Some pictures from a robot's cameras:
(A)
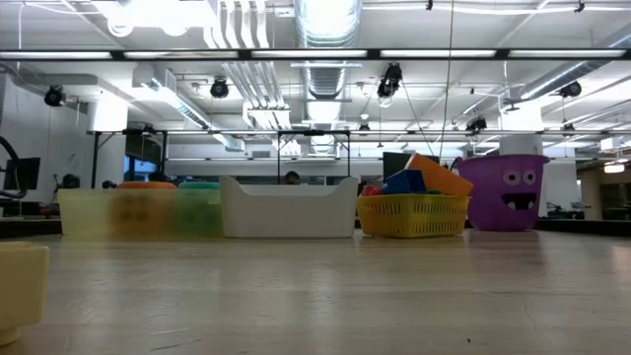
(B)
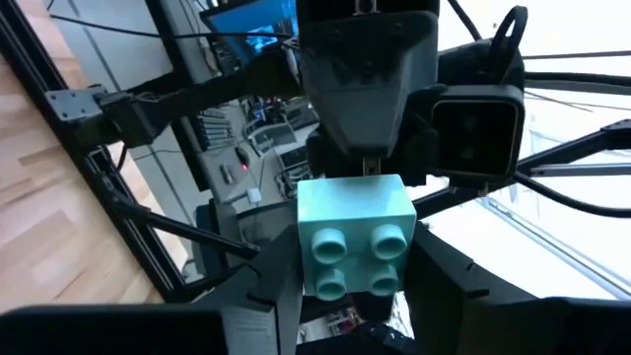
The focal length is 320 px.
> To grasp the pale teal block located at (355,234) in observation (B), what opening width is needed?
3.0 centimetres.
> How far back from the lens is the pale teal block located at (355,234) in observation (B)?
8.2 centimetres.
